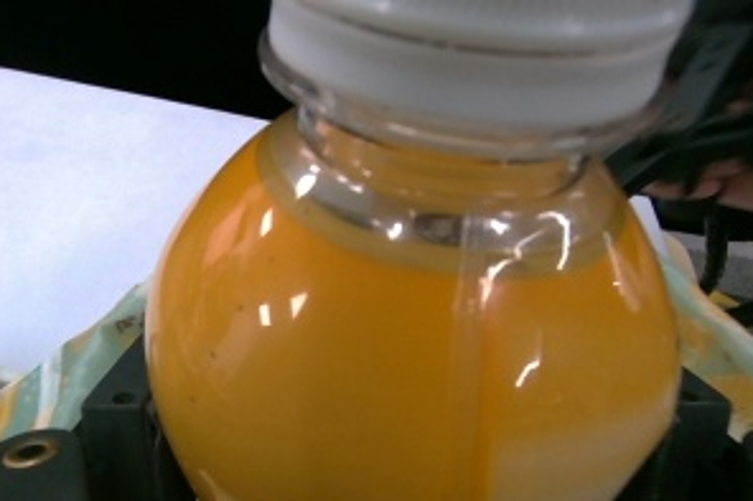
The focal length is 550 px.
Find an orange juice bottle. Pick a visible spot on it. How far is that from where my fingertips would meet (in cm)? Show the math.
Where the fingertips would meet: pixel (373, 342), depth ≈ 11.4 cm
Orange juice bottle: pixel (413, 344), depth ≈ 5.5 cm
Forward = object depth - fingertip depth = 5.5 - 11.4 = -5.9 cm
Right of the fingertips ≈ -0.1 cm
Down from the fingertips ≈ -0.4 cm
Straight-line distance = sqrt(forward^2 + right^2 + down^2) = sqrt((-5.9)^2 + (-0.1)^2 + (-0.4)^2) = 5.9 cm
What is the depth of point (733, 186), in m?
0.21
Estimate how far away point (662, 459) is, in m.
0.07
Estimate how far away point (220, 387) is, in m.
0.06
